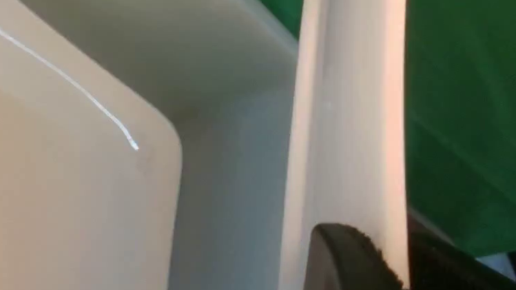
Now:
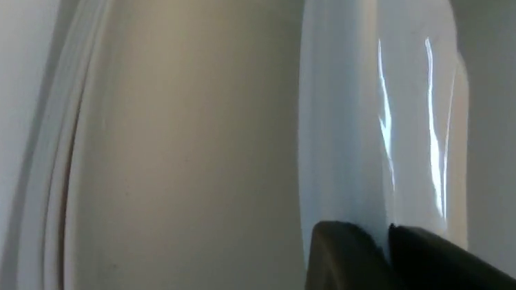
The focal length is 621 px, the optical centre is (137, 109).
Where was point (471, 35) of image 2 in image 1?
[194, 132]
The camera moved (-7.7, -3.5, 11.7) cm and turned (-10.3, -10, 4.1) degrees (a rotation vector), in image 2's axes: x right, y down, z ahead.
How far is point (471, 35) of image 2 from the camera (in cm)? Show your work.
Match in image 1: (194, 132)
Lens distortion: small
Corrected for the turn = (194, 132) rotated by (10.3, 10, -4.1) degrees = (305, 10)
Disparity in x = 305 − 471 = -166 px
Pixels from centre = 305 − 137 = 168 px
Depth = (focal length × move right − pixels from centre × move ahead) ÷ disparity = (621 × (-7.7) − 168 × 11.7) ÷ (-166) = (-4781.7 − 1965.6) ÷ (-166) = -6747.3 ÷ (-166) = 40.6 cm
